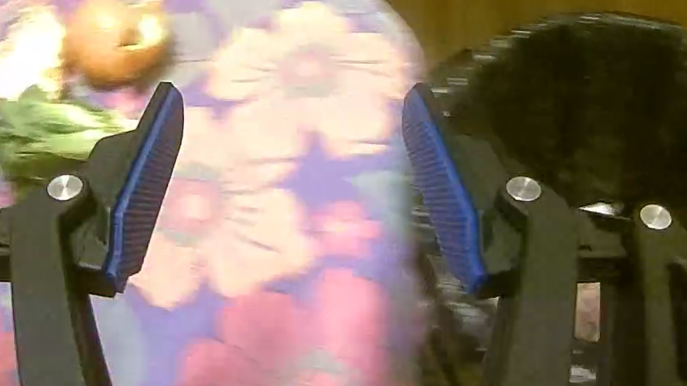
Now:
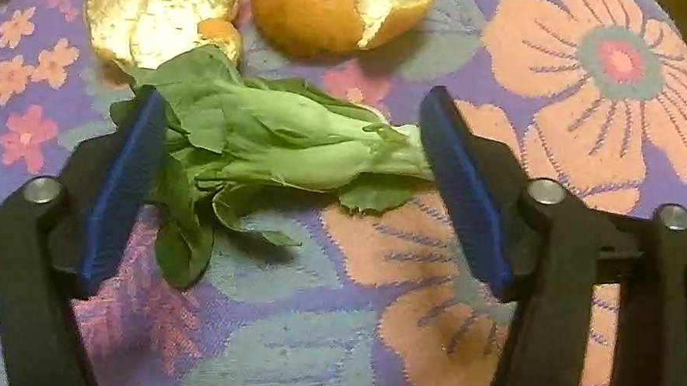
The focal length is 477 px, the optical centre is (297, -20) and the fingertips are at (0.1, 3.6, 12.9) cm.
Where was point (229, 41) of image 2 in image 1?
[60, 80]
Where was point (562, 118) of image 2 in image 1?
[245, 117]
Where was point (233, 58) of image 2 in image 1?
[55, 91]
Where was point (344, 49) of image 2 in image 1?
[117, 80]
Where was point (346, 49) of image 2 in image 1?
[118, 79]
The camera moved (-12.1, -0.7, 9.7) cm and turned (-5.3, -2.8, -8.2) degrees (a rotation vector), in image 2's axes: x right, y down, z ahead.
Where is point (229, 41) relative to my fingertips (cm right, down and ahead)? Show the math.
In image 1: (60, 80)
Lens distortion: too large to triangulate
Estimated depth: about 18.9 cm
Right of the camera = (x - centre x) * depth / focal length = (229 - 297) * 18.9 / 477 = -2.7 cm
Down from the camera = (y - centre y) * depth / focal length = (41 - (-20)) * 18.9 / 477 = 2.4 cm
Offset = (right, down, depth) - fingertips = (-2.7, 2.4, 18.9) - (0.1, 3.6, 12.9) = (-2.8, -1.2, 6.0) cm
Would the fingertips close on that exact spot? no
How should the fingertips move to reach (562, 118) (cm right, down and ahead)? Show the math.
In image 1: (245, 117)
Lens distortion: too large to triangulate
Estimated depth: about 15.2 cm
Right of the camera: about 9.8 cm
Down from the camera: about 5.1 cm
Offset = (right, down, depth) - fingertips = (9.8, 5.1, 15.2) - (0.1, 3.6, 12.9) = (9.7, 1.5, 2.3) cm
Would the fingertips close on that exact spot? no
